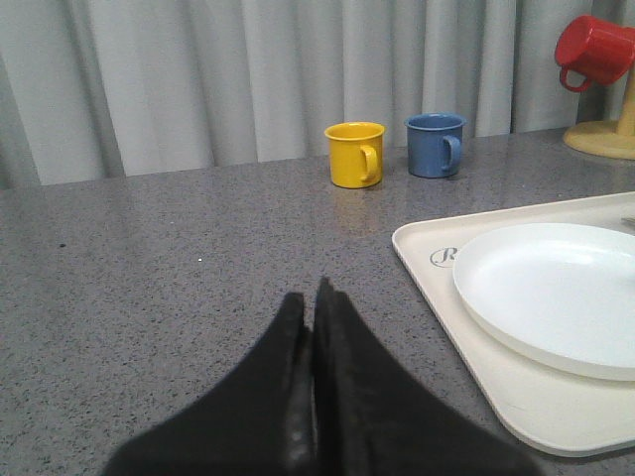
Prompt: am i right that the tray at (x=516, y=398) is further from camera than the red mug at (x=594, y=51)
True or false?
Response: false

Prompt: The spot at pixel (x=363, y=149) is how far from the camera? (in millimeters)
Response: around 593 mm

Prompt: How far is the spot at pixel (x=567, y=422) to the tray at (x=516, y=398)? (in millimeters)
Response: around 29 mm

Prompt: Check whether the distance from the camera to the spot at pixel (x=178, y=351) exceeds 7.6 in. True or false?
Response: true

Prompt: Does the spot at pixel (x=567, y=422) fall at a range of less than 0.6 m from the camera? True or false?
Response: true

